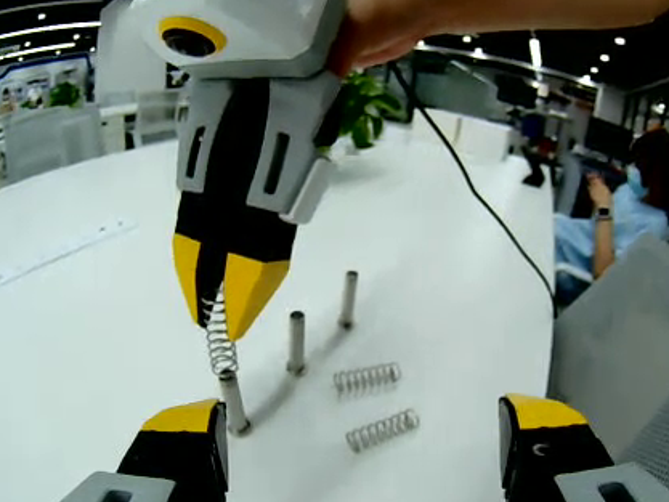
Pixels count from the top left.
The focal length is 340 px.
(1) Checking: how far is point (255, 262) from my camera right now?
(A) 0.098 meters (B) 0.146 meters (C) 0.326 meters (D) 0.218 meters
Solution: (B) 0.146 meters
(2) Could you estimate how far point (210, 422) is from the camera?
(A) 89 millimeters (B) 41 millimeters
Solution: (A) 89 millimeters
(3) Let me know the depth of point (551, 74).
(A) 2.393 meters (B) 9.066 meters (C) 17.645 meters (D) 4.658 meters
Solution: (D) 4.658 meters
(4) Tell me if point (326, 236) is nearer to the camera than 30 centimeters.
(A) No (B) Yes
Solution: (A) No
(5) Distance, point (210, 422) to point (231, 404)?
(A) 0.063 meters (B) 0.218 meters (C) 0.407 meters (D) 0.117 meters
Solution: (D) 0.117 meters
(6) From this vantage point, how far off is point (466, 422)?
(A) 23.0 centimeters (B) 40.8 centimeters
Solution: (A) 23.0 centimeters
